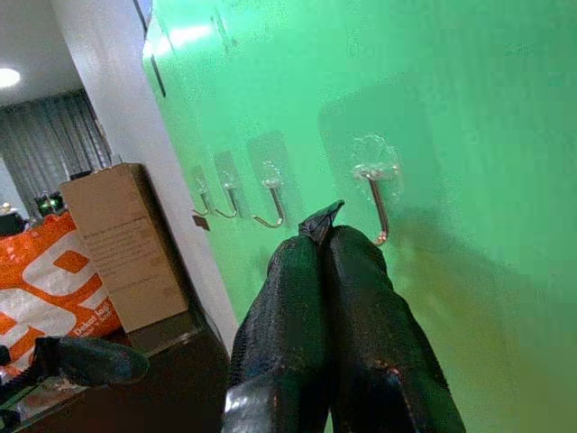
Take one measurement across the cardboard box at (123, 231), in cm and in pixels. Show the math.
True size ≈ 38.8 cm
Endpoints: (100, 173), (158, 320)
Size in pixels = √((158 − 100)² + (320 − 173)²) = 158 px
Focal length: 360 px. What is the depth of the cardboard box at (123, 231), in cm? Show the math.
Depth = focal length × true size ÷ size in pixels = 360 × 38.8 ÷ 158 = 88.4 cm
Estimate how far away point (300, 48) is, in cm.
14.1
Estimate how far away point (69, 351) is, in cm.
22.3
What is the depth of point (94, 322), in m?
0.89
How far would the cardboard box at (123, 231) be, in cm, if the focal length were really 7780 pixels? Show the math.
Depth = focal length × true size ÷ size in pixels = 7780 × 38.8 ÷ 158 = 1910.5 cm
